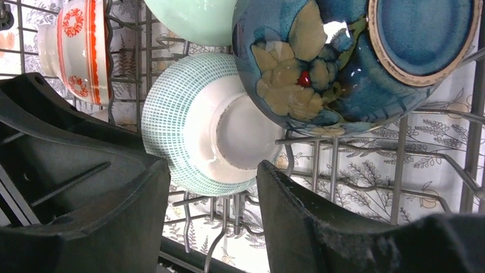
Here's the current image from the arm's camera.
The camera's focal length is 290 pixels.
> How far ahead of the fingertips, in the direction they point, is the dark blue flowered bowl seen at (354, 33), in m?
About 0.02 m.
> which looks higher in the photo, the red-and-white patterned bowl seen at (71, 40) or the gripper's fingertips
In the photo, the red-and-white patterned bowl seen at (71, 40) appears higher than the gripper's fingertips.
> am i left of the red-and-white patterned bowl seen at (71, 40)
no
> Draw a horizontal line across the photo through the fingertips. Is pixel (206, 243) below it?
Yes.
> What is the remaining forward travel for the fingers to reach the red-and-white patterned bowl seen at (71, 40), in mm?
136 mm forward.
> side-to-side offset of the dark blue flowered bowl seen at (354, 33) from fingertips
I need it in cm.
Probably 6 cm to the right.
